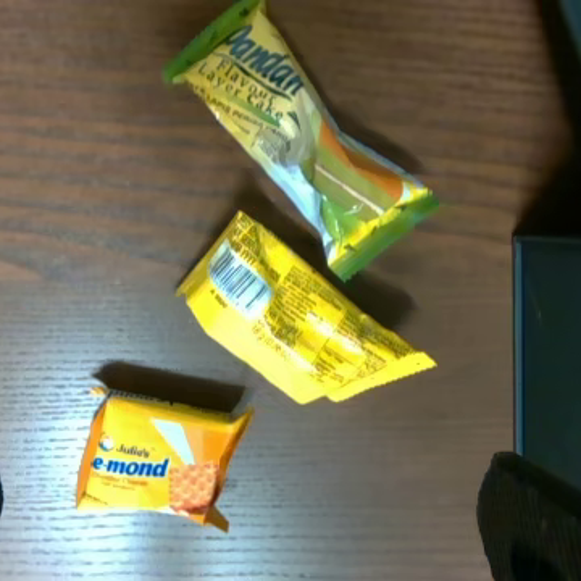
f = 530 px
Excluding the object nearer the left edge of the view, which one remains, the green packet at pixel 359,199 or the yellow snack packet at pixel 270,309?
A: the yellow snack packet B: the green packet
B: the green packet
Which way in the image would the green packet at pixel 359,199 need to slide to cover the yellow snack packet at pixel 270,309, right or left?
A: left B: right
A: left
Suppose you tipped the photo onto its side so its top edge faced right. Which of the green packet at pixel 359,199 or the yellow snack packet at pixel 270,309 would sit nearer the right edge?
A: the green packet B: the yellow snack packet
A: the green packet
